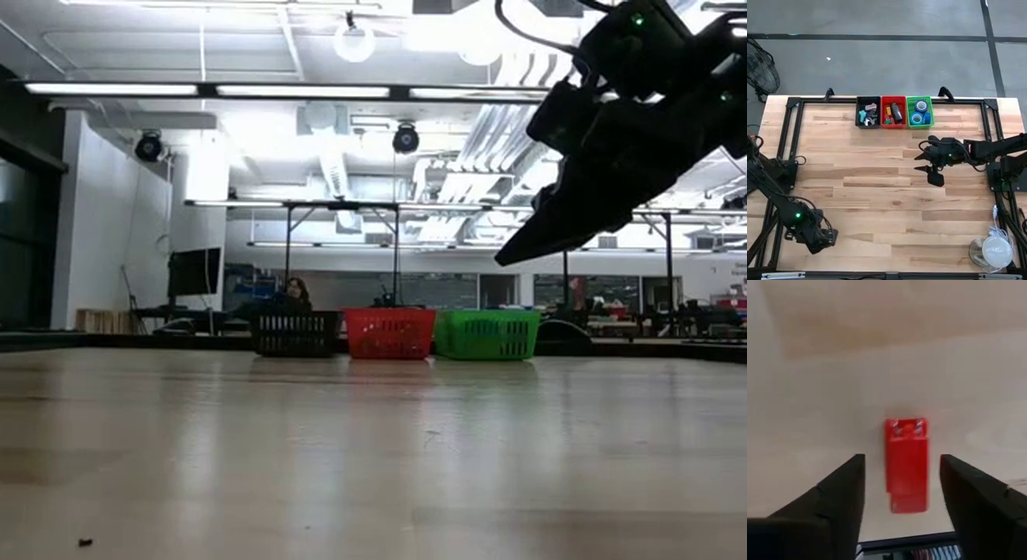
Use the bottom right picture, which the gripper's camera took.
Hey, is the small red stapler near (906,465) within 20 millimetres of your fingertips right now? Yes.
